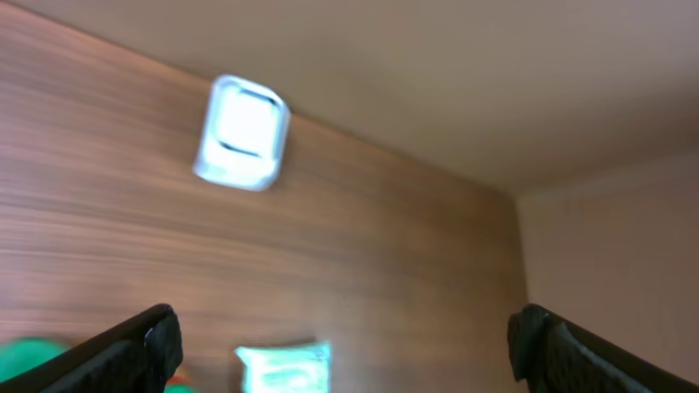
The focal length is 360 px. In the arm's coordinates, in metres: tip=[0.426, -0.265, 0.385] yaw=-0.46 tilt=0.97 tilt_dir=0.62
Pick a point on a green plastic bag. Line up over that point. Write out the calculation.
Green plastic bag: at (287, 369)
Spot straight below the gripper: (152, 324)
Error right in the image ≈ 0.157 m
Error up in the image ≈ -0.051 m
Image right, in the arm's axes = (cos(yaw), sin(yaw)) = (cos(-0.46), sin(-0.46)) = (0.896, -0.444)
Image up, in the arm's axes = (-sin(yaw), cos(yaw)) = (0.444, 0.896)
Move = error right × image right + error up × image up = 0.157 × (0.896, -0.444) + (-0.051) × (0.444, 0.896) = (0.118, -0.115) m
Target = tip + move = (0.426, -0.265) + (0.118, -0.115) = (0.544, -0.380) m
Length of the move = √(0.118² + (-0.115)²) = 0.165 m
Lined up before the move (within 0.02 m)? 0.165 ≥ 0.02, so no
